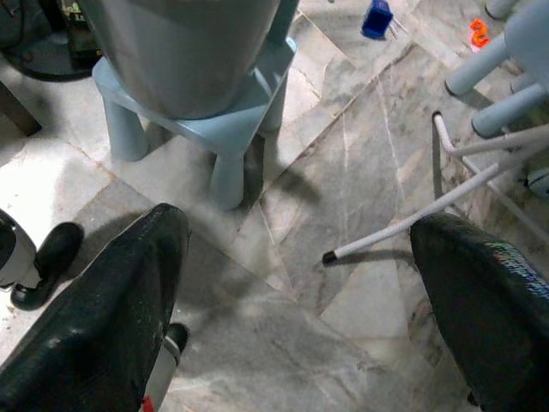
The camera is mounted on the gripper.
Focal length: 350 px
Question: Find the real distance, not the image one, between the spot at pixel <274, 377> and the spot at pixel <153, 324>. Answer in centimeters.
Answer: 76.1 centimeters

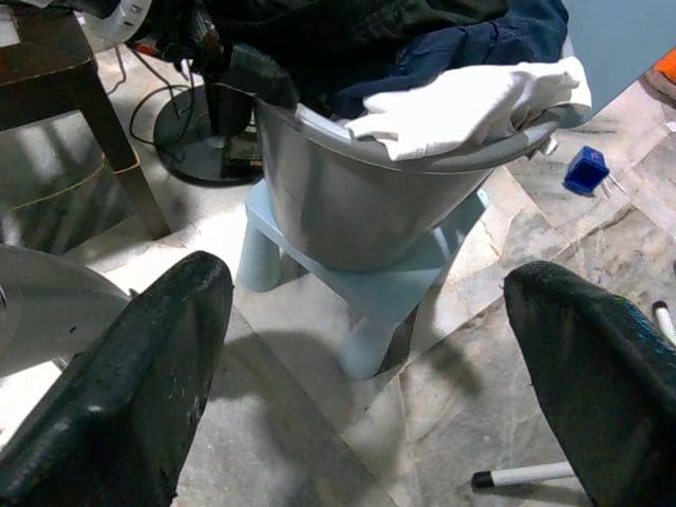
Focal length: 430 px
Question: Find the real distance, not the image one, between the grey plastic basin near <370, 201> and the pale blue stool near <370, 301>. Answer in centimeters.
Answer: 23.0 centimeters

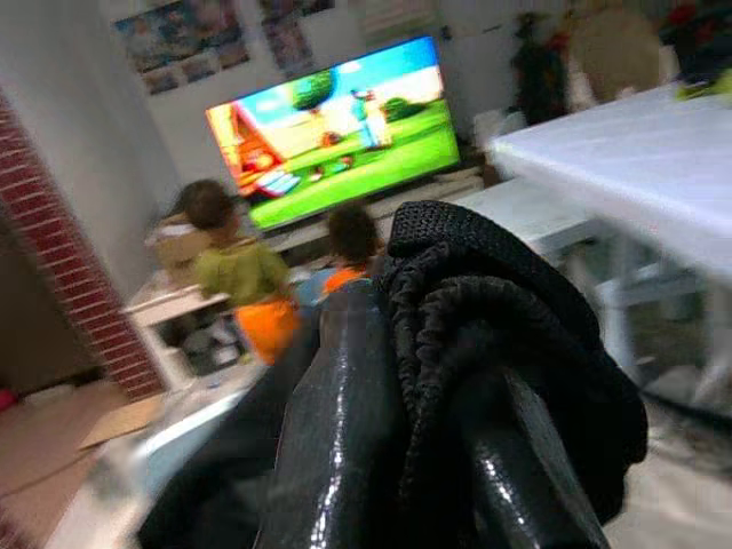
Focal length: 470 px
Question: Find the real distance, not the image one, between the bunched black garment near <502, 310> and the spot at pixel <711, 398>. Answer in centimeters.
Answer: 121.2 centimeters

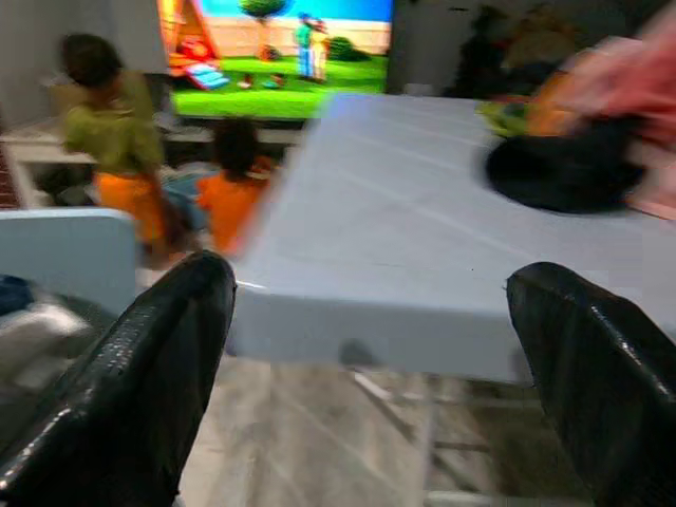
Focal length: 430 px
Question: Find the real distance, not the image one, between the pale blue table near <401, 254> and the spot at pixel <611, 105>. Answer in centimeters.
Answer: 28.7 centimeters

